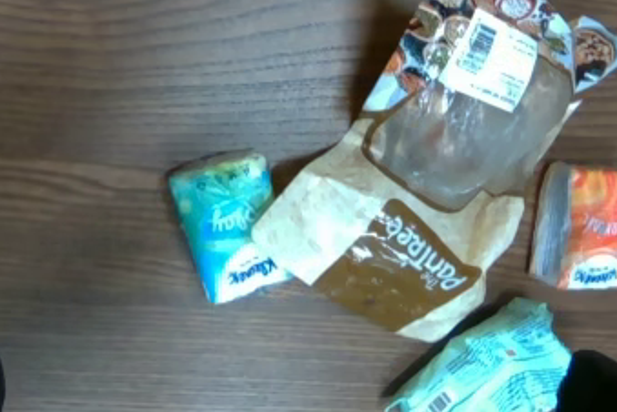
Prompt: How far past the fingertips, in the pointing direction, is the orange snack bag located at [586, 212] in inches? A rough figure will do. Answer in JSON.
Response: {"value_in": 9}

Prompt: how far forward along the approach axis is the white barcode label located at [485, 73] relative to the finger tips
(Unit: inches) A rough figure will do. Answer in JSON.
Response: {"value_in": 9}

Prompt: up or down in the cam view to aim at the packet located at [481, 391]
Answer in JSON.
Response: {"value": "down"}

Prompt: Tell me the distance from the viewpoint to the packet located at [481, 391]. (Unit: inches) A rough figure will do. Answer in JSON.
Response: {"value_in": 14}

Prompt: need to line the fingers up with the orange snack bag located at [586, 212], which way, left or right? Answer in JSON.
Response: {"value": "right"}

Prompt: How far across, left or right, is the packet located at [481, 391] from the jaws in inches? A rough figure will do. Answer in JSON. Positive means left.
Response: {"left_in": -5}

Prompt: Would lining up on the white barcode label located at [485, 73] mean heading right? Answer in JSON.
Response: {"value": true}

